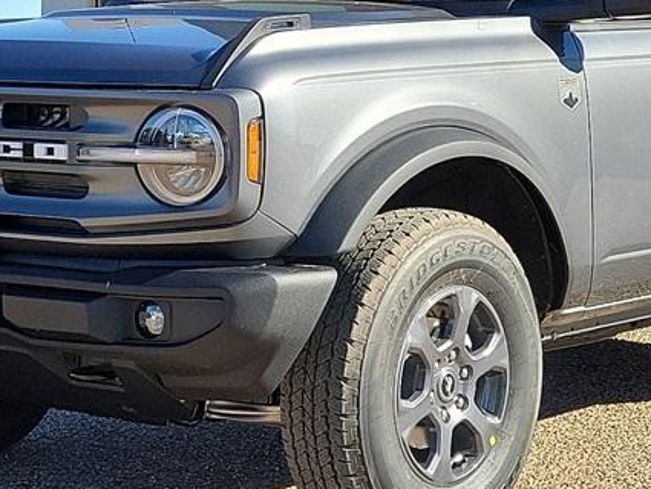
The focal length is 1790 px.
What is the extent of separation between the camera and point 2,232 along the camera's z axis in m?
4.48

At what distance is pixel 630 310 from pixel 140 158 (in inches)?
76.2

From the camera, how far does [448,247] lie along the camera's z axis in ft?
15.0

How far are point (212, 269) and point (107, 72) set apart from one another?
0.56 meters

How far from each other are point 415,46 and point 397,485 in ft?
3.76

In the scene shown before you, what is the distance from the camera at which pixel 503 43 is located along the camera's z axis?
497 centimetres

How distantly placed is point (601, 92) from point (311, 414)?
4.71 feet

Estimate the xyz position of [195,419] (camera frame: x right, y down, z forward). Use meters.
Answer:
(-0.33, 0.44, 4.54)

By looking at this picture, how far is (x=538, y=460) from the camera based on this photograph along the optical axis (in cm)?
577

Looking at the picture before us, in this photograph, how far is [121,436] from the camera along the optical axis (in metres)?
6.18

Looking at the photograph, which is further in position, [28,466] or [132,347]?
[28,466]

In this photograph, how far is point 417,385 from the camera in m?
4.69

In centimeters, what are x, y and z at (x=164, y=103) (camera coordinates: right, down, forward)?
(-38, -34, 425)

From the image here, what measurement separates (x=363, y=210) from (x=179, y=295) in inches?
21.2

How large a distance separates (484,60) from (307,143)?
0.75 meters

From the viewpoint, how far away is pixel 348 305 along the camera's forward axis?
439 centimetres

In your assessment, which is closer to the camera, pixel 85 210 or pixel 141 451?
pixel 85 210

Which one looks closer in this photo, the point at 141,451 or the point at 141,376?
the point at 141,376

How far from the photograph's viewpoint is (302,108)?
4.34 meters

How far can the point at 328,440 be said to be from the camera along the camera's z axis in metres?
4.43

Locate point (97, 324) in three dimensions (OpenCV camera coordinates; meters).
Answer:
(-0.53, 0.19, 4.23)
